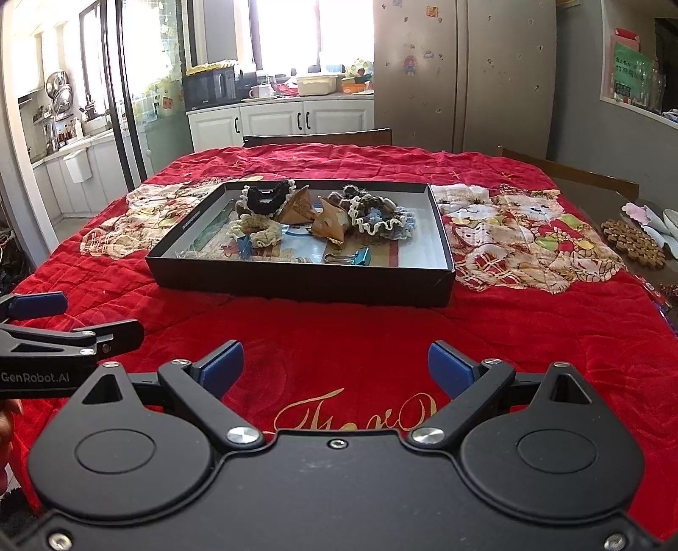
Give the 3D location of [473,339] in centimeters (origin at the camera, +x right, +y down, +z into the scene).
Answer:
(11.7, 6.3, 25.0)

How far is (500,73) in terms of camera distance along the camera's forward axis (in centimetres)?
113.3

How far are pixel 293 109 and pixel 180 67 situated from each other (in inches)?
43.05

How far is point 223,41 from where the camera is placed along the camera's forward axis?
1896 mm

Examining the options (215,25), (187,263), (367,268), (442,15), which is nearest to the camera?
(367,268)

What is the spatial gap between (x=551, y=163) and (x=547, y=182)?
270 millimetres

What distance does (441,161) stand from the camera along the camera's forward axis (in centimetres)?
63.3

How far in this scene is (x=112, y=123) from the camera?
1.44 meters

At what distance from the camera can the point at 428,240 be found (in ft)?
1.18

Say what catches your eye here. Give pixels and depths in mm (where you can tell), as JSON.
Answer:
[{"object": "red quilt", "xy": [530, 322], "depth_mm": 257}, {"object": "shallow black box", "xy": [297, 284], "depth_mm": 290}, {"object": "cork trivet", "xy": [632, 244]}]

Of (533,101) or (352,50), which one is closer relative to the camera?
(533,101)

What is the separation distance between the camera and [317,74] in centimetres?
181.9

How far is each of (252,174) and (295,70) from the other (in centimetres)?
191.1

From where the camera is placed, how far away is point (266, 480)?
44 mm

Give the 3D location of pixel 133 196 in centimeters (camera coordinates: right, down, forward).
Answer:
(-43.7, -15.1, 56.4)

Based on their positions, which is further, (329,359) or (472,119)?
(472,119)

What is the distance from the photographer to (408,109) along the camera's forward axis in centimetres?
135.5

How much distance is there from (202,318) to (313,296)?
113 millimetres
